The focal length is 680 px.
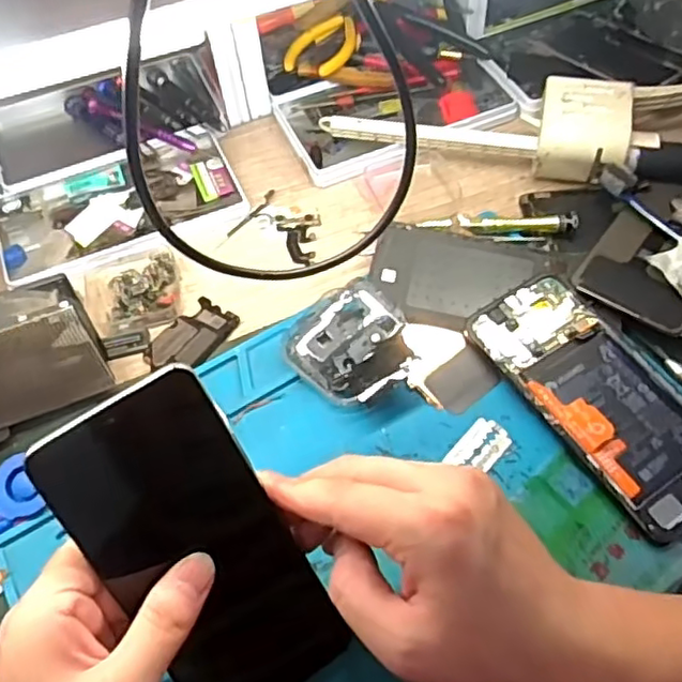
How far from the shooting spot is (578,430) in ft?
1.244

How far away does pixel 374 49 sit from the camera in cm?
55.8

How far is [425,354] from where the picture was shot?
1.377 feet

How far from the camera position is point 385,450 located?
0.394 m

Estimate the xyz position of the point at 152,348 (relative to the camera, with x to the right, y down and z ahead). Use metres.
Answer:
(-0.123, 0.004, 0.442)

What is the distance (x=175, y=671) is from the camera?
1.033 ft

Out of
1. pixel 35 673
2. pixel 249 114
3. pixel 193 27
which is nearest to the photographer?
pixel 35 673

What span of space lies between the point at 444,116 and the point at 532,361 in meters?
0.246

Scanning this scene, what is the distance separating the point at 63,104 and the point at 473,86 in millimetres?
350

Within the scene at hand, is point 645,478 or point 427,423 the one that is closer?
point 645,478

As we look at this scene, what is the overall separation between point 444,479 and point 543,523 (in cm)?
12.0

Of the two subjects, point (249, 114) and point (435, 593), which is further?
point (249, 114)

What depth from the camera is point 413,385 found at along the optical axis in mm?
415

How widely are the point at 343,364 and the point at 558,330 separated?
0.133 metres

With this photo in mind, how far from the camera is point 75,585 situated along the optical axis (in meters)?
0.274

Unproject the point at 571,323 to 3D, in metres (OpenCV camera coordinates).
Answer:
(0.141, -0.011, 0.416)

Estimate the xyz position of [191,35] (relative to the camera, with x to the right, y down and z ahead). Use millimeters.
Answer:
(-109, -222, 482)

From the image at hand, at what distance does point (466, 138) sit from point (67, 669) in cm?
41.8

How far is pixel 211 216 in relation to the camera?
498 millimetres

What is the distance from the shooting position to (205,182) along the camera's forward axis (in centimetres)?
51.6

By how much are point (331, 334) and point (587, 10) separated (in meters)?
0.420

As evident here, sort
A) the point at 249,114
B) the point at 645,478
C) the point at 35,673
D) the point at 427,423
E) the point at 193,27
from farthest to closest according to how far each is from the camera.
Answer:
the point at 249,114
the point at 193,27
the point at 427,423
the point at 645,478
the point at 35,673

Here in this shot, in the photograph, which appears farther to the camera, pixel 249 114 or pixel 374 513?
pixel 249 114
